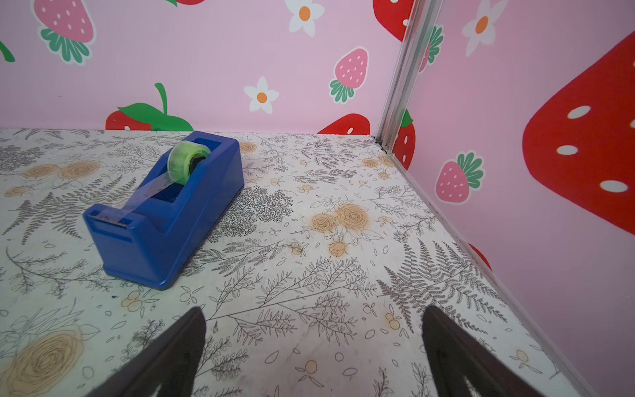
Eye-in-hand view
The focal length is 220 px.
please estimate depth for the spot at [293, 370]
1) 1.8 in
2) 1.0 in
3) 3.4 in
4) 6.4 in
4

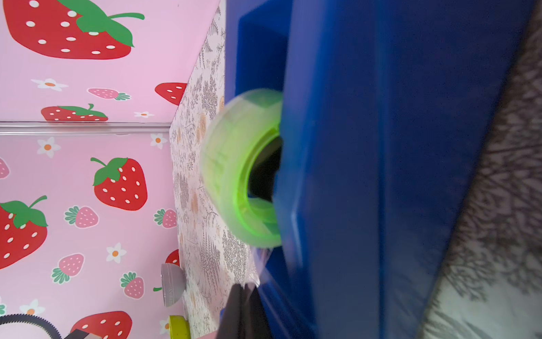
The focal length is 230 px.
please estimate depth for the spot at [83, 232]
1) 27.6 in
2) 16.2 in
1

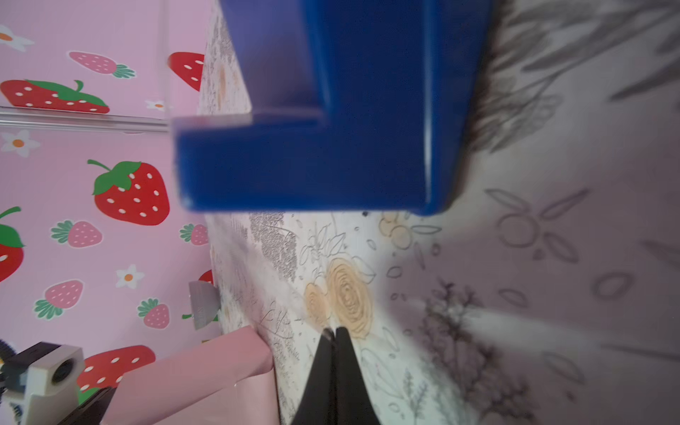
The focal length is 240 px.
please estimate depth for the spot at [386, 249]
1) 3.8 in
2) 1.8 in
1

